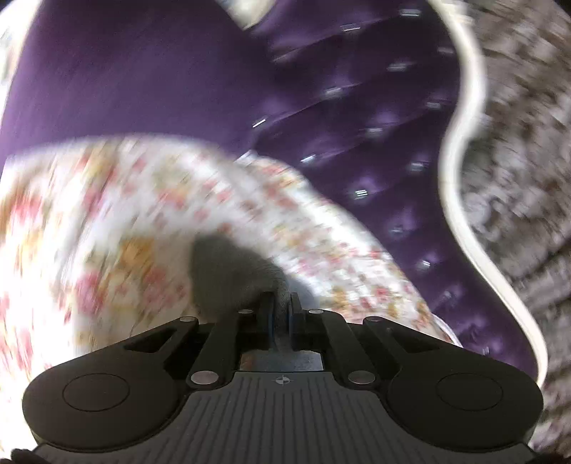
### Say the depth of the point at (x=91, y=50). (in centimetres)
13.2

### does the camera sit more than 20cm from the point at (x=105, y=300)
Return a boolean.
False

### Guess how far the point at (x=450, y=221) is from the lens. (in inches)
17.9

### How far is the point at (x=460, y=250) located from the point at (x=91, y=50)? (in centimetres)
63.5

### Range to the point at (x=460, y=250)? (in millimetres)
455

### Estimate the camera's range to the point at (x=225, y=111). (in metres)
0.313

